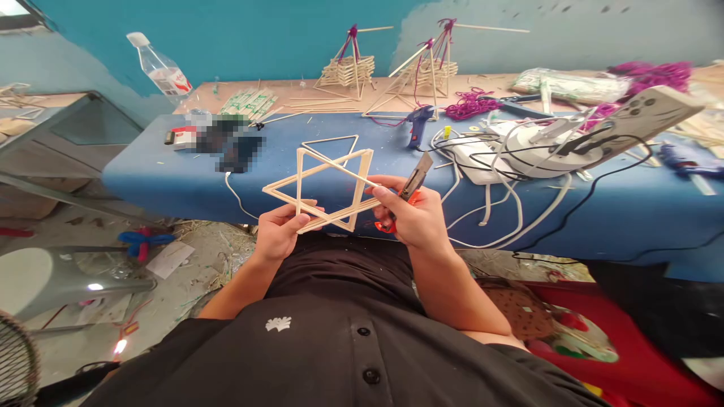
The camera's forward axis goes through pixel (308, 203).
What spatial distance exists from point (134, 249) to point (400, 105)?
176.2 centimetres

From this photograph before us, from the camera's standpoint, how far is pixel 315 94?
1.948 ft

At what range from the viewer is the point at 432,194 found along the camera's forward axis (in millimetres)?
223

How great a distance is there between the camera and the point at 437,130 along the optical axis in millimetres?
464

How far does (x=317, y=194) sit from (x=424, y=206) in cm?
22.0

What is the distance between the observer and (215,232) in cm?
127.2

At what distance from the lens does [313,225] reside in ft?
0.844

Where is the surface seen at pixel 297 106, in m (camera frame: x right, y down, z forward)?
(-0.035, -0.395, 0.559)

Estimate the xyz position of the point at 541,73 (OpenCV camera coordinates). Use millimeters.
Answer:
(648, -482, 514)

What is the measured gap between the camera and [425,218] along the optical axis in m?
0.205

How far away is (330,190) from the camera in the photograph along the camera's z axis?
15.72 inches

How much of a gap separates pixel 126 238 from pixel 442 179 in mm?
1675

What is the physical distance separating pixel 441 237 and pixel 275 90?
740mm

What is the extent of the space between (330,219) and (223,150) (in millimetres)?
370

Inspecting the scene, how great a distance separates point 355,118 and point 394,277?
1.811 ft

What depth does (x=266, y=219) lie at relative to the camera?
0.281m

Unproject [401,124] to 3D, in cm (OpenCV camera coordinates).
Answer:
(24.4, -27.5, 48.0)

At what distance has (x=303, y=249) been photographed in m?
0.519
